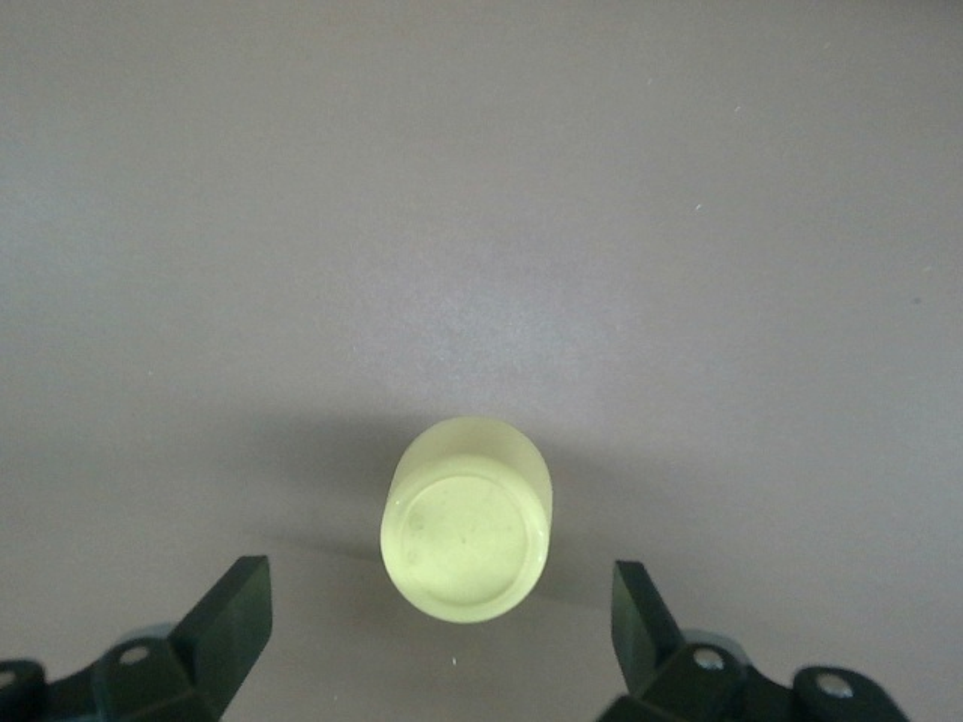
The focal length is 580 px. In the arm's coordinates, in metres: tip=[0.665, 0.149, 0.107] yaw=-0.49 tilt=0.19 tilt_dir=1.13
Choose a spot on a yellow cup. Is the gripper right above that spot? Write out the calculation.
Yellow cup: at (468, 534)
Going straight down, the gripper lands at: (452, 550)
Gap right in the picture ~ 0.005 m
Gap up in the picture ~ 0.005 m
Picture right, in the arm's axes = (cos(yaw), sin(yaw)) = (cos(-0.49), sin(-0.49)) = (0.882, -0.471)
Picture up, in the arm's axes = (-sin(yaw), cos(yaw)) = (0.471, 0.882)
Move = gap right * picture right + gap up * picture up = 0.005 * (0.882, -0.471) + 0.005 * (0.471, 0.882) = (0.007, 0.002) m
Target = tip + move = (0.665, 0.149) + (0.007, 0.002) = (0.672, 0.151) m
Distance to move = sqrt(0.007**2 + 0.002**2) = 0.007 m
Lined up (within 0.02 m)? 0.007 < 0.02, so yes
